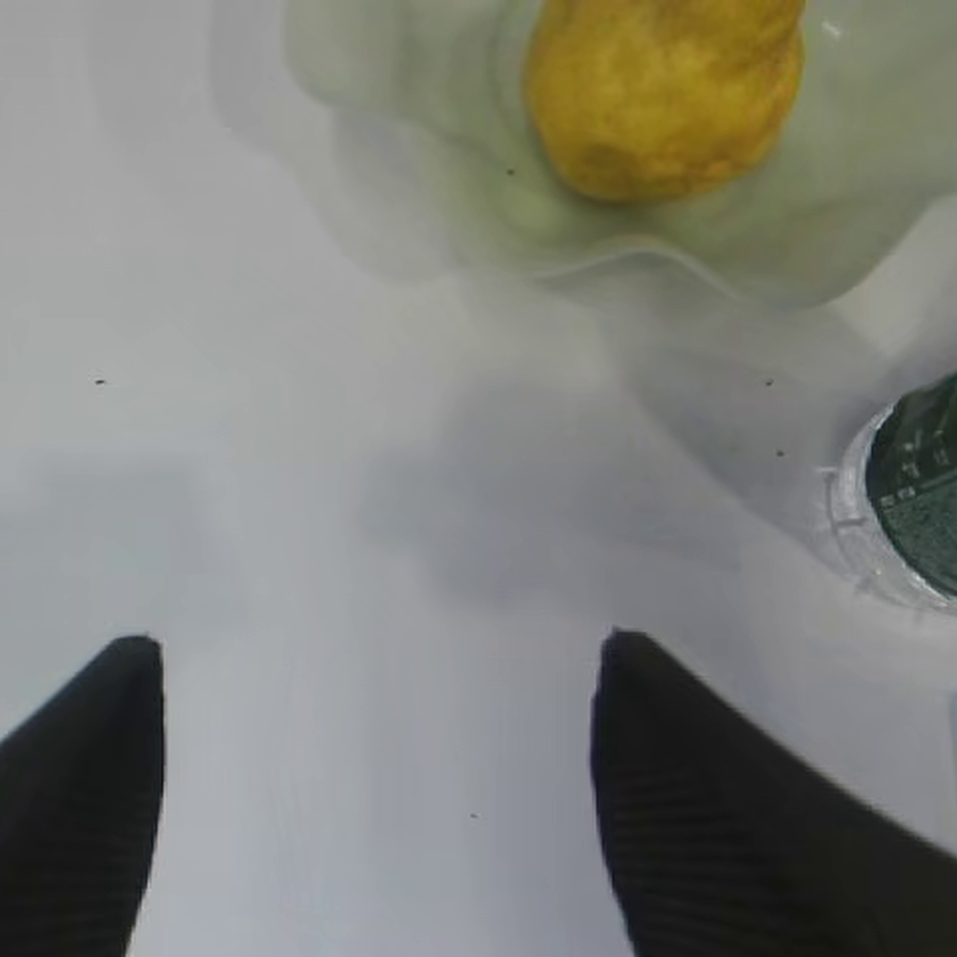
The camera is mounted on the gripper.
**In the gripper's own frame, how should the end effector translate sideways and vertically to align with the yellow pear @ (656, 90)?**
7.3 cm to the right; 6.7 cm up

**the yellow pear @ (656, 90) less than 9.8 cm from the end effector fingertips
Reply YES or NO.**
NO

